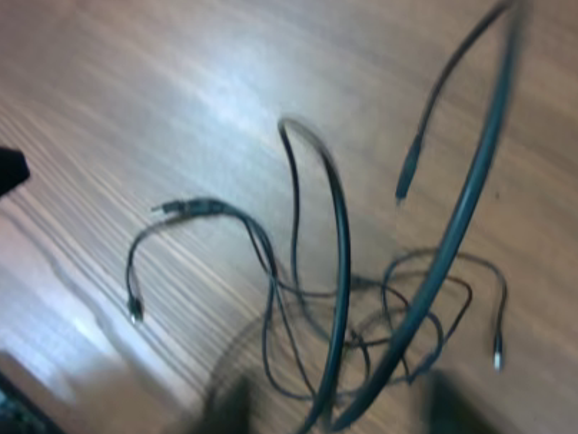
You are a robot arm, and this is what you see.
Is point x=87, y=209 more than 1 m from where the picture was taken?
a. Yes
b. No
b.
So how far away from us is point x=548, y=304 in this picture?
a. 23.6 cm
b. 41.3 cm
b.
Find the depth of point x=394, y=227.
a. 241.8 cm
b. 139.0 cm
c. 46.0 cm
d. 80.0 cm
c.
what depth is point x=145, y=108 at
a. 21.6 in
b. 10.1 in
a.
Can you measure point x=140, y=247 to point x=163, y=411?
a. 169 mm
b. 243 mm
a.
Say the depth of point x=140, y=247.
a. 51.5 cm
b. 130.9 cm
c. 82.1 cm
a.
